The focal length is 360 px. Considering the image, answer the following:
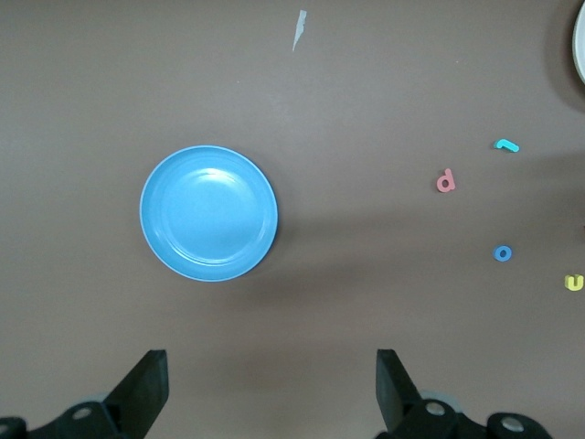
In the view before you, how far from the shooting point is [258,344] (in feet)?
1.866

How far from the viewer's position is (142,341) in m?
0.568

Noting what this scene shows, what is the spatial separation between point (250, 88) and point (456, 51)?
292 millimetres

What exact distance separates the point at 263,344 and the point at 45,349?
0.355 m

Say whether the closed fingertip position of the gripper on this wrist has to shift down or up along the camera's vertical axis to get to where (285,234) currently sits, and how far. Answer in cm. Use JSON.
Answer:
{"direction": "up", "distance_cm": 4.6}

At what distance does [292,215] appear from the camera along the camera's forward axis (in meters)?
0.532

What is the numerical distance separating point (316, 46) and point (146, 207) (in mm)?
330

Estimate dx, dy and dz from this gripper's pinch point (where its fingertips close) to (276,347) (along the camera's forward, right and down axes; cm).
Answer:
(40.6, -2.0, 13.7)

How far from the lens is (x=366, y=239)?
539 millimetres

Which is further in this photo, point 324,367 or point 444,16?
point 324,367

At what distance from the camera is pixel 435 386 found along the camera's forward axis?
58.4cm

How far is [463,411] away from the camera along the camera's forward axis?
0.592 meters

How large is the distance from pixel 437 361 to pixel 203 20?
62.6 cm

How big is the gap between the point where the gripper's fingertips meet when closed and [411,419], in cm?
7.7

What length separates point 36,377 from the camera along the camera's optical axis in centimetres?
57.9

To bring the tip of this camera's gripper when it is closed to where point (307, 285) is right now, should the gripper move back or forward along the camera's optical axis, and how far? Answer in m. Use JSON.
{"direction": "forward", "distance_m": 0.387}

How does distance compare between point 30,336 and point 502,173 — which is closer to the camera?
point 502,173

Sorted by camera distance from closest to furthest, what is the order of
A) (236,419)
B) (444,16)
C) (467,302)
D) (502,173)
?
(444,16)
(502,173)
(467,302)
(236,419)

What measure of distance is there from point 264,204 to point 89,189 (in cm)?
26.3

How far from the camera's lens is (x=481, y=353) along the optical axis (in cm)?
57.4

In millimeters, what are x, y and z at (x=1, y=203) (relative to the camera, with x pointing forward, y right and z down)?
(527, -441, -30)

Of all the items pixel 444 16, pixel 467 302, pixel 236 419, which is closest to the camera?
pixel 444 16

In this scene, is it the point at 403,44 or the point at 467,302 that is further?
the point at 467,302

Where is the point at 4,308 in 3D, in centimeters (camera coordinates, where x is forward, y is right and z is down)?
(55.7, -46.1, 13.5)

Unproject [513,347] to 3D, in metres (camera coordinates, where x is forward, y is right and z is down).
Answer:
(0.572, 0.355, 0.201)

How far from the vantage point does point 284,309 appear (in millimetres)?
558

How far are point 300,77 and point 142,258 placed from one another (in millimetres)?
358
